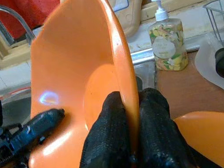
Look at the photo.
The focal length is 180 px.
1. Quick sanity check: the soap dispenser at x=167, y=47 more than 1000 millimeters out from the camera? True or false?
False.
2. need distance point x=69, y=75 to the soap dispenser at x=167, y=47
Give it in mm.
Approx. 288 millimeters.
3. So how far away from us is point x=125, y=112 in this picture (mm)?
Approx. 73 millimeters.
4. Point x=18, y=161 vs point x=161, y=112, which is nearer the lens?
Point x=161, y=112.
5. Let me know the depth of point x=1, y=138. Give it in mm.
Approx. 223 millimeters.
6. So how far away from us is point x=69, y=75 in this picture (mm)?
Approx. 225 millimeters.
7. What is the true 3D distance from point x=125, y=112 to point x=1, y=138 (mm)?
Approx. 214 millimeters.
8. Tell me the distance between the camera and point x=15, y=152. Give it in mm.
Approx. 215 millimeters.
